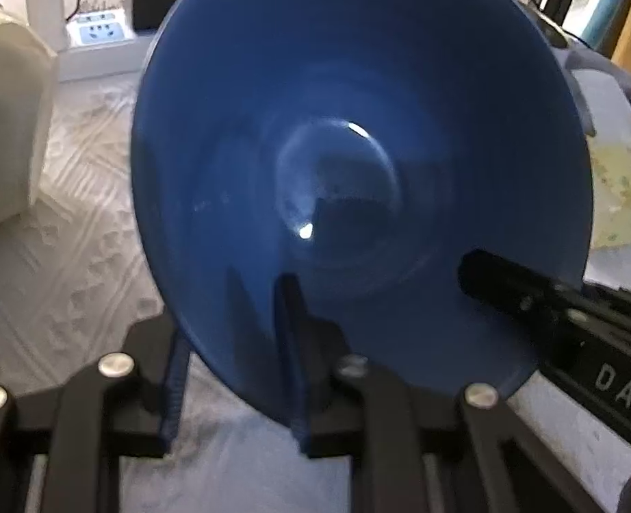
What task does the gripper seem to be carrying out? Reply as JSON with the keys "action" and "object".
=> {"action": "gripping or holding", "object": "blue bowl"}
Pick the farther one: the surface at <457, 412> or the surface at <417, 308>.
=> surface at <417, 308>
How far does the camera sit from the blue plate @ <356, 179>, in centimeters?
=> 18.3
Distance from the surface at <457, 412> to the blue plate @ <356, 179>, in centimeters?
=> 12.3
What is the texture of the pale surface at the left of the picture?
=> Embossed, with raised lines and shapes
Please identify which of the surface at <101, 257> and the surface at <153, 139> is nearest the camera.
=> surface at <153, 139>
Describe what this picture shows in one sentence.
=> Black gripper jaws hold the rim of a glossy blue bowl, its inside facing the camera, above a pale textured surface.
